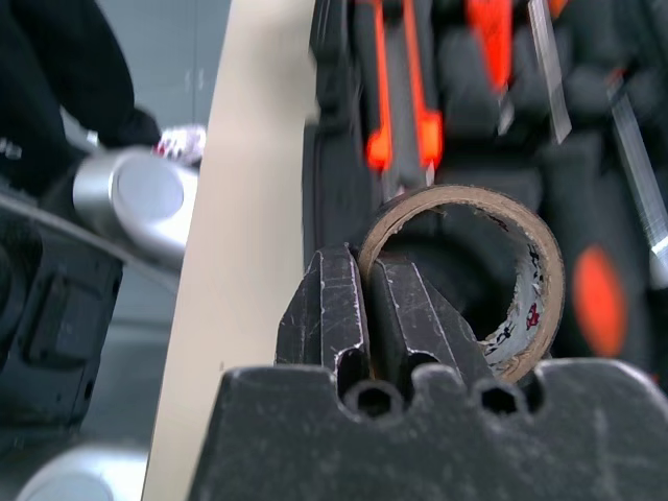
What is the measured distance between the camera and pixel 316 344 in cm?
6.2

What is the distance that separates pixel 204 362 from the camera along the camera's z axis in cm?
15.2

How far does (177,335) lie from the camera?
156 millimetres

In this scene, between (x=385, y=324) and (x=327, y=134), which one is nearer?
(x=385, y=324)

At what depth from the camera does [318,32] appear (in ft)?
0.517

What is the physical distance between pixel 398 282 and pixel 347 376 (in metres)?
0.022

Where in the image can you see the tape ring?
(474, 273)

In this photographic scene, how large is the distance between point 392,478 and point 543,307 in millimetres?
68

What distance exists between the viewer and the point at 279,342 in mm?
69

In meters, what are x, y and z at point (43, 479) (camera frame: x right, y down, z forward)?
(-0.181, 0.148, 0.257)

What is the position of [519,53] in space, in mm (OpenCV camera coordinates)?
(74, -75, 158)

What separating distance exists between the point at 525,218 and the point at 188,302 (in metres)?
0.124

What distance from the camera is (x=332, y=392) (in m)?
0.052

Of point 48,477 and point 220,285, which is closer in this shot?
point 220,285

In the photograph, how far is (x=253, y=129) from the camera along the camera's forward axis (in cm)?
19.1

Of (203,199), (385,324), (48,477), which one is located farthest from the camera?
(48,477)

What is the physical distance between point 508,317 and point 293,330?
66 mm

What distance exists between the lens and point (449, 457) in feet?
0.143
